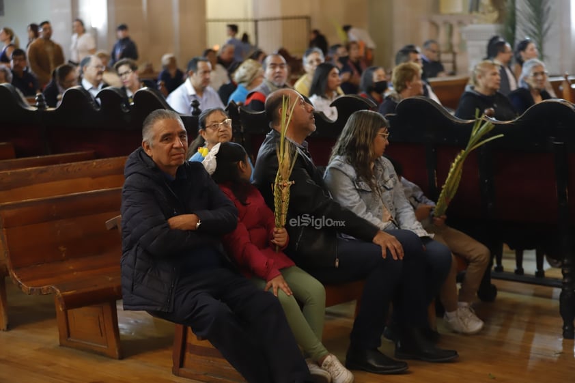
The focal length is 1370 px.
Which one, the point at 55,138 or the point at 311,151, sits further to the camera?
the point at 55,138

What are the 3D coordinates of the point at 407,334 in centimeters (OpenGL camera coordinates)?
(56, -67, -637)

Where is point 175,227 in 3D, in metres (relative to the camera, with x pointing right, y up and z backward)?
(-0.46, -0.15, -5.61)

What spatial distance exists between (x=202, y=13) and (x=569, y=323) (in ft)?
60.4

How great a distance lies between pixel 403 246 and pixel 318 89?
382 centimetres

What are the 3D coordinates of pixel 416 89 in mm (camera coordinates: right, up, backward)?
(856, 673, -9050)

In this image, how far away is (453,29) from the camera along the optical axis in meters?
25.4

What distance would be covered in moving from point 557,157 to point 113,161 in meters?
2.85

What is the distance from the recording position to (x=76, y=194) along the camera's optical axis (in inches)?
276

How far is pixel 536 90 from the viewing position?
10.8 m

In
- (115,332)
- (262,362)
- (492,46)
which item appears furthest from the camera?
(492,46)

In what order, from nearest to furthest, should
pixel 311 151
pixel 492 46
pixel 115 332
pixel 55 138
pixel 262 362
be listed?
pixel 262 362, pixel 115 332, pixel 311 151, pixel 55 138, pixel 492 46

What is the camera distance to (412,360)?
635 centimetres

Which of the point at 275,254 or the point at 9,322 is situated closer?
the point at 275,254

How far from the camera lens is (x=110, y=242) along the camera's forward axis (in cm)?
717

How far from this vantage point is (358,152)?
6547 millimetres

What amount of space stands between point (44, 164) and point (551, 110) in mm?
3560

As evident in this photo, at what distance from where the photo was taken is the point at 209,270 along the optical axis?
576 centimetres

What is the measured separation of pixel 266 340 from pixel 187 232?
0.55m

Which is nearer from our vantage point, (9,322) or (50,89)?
(9,322)

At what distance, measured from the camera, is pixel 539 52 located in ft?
65.6

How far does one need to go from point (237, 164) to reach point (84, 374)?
1.21m

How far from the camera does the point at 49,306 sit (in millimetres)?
8059
